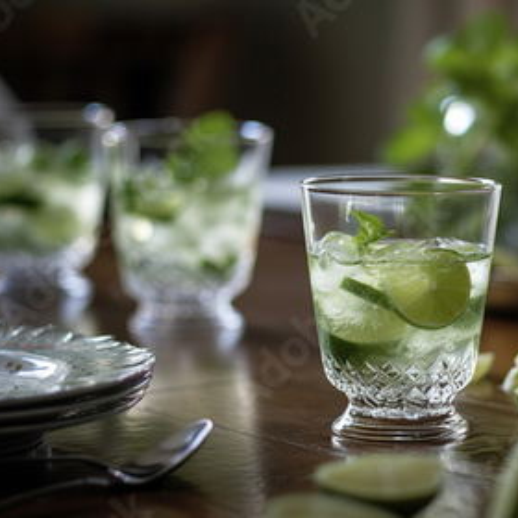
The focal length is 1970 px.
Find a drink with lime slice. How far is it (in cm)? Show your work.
Location: (400, 296)
Edge pixels: (398, 176), (400, 439)
Span in pixels = sqrt((400 - 398)^2 + (439 - 176)^2) = 263 px
Physical span ≈ 9.6 cm
Distance = focal length * physical span / span in pixels = 1970 * 9.6 / 263 = 71.9 cm
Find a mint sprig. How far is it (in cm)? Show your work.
Location: (206, 148)
Edge pixels: (176, 178), (234, 119)
Span in pixels = sqrt((234 - 176)^2 + (178 - 119)^2) = 83 px
Physical span ≈ 4.1 cm
Distance = focal length * physical span / span in pixels = 1970 * 4.1 / 83 = 97.3 cm
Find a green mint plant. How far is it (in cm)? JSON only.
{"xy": [515, 124], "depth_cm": 112.8}
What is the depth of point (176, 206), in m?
0.976
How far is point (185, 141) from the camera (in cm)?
99.5
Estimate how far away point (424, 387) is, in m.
0.723
